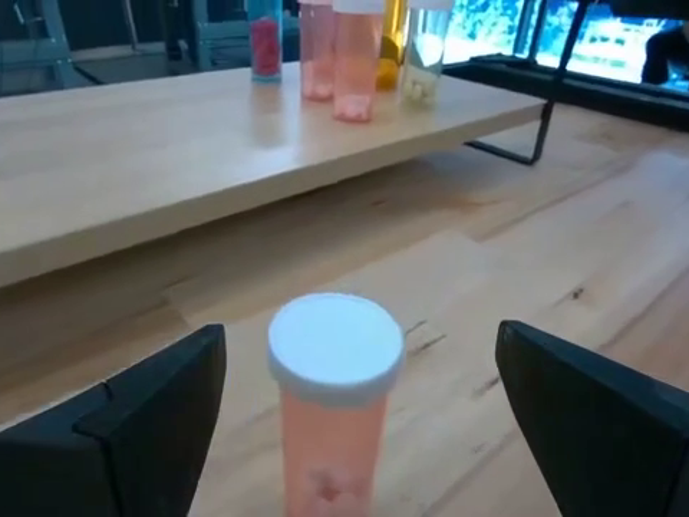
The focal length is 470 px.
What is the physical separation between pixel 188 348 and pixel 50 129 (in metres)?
0.208

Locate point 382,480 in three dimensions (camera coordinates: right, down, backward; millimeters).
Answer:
(11, 63, -132)

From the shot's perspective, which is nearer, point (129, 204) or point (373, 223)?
point (129, 204)

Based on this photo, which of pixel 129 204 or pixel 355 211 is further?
pixel 355 211

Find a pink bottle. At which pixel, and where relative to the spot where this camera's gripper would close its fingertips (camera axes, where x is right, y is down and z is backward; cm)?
[332, 391], offset (-0.6, 0.4, 2.6)

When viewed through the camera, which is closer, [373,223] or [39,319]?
[39,319]

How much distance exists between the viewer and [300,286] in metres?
0.209

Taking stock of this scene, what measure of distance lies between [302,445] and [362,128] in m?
0.196

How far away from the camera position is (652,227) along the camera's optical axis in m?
0.274

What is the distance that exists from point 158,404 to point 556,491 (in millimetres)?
73

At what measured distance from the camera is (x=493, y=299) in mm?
208

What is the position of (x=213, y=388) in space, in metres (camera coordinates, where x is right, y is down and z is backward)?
(-0.027, 0.027, -0.094)

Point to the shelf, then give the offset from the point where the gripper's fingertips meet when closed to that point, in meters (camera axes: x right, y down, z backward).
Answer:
(129, 194), offset (-0.088, -0.045, -0.066)

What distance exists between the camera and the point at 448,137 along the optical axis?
268 mm

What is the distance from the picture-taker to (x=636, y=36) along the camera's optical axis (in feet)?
10.982

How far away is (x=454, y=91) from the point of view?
334 mm

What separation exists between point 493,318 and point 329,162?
100 millimetres

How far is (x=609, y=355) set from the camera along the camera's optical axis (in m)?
0.182

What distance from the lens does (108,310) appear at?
18.7cm
